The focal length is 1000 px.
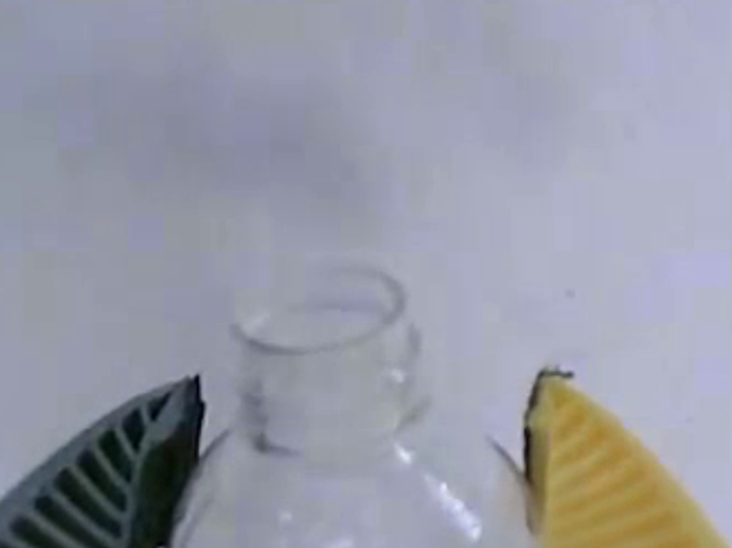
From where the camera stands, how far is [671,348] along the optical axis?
18.9 centimetres

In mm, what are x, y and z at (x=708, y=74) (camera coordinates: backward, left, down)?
(-182, -61, -36)

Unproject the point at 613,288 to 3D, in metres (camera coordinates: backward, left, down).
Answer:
(-0.187, -0.045, 0.003)

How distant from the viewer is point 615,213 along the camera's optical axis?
0.18m

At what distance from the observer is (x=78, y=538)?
9.8 cm

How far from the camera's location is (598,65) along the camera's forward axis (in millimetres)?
181

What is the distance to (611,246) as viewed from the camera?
186 mm

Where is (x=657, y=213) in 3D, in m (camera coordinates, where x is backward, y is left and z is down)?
(-0.184, -0.053, -0.011)

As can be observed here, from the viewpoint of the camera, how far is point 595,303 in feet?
0.61

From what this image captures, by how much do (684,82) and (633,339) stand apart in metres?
0.05

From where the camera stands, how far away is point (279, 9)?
0.18m

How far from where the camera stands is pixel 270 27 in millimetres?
177

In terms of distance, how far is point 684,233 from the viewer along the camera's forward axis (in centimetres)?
18.5

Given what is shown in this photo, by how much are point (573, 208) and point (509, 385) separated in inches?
1.36
